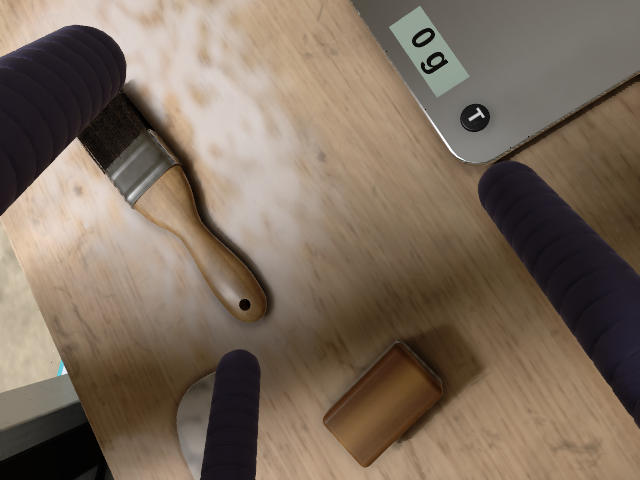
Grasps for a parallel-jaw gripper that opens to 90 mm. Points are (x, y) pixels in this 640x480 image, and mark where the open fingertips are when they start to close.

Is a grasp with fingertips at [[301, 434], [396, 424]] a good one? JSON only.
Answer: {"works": false, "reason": "finger_hits_object"}

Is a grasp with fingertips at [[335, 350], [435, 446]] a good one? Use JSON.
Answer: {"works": true}

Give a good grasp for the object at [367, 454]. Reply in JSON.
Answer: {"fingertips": [[350, 361], [418, 433]]}

